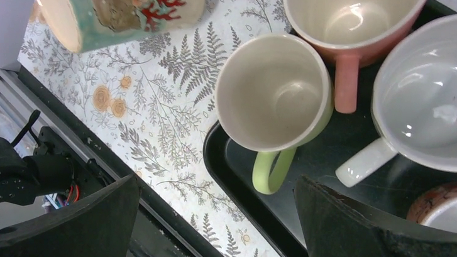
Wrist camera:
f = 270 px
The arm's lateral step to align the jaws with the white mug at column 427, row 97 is 17.5 cm to the right.
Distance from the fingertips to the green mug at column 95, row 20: 17.2 cm.
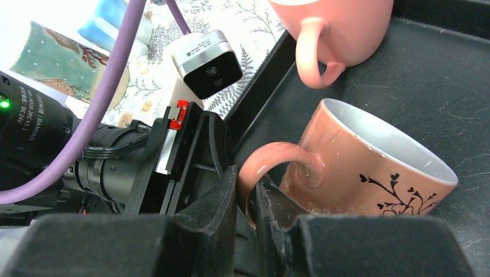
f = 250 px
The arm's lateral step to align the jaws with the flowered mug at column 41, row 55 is 27.4 cm to the left.
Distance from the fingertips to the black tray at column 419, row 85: 15.5 cm.
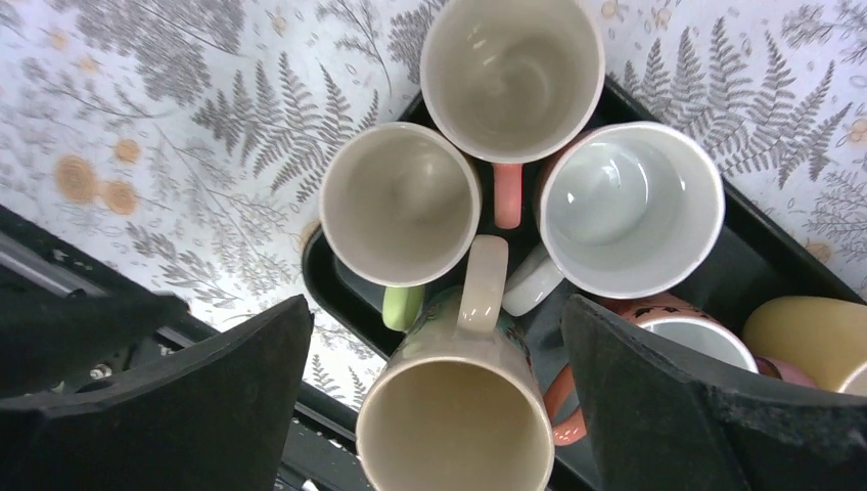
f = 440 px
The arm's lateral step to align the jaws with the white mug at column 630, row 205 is 13.0 cm to the right.
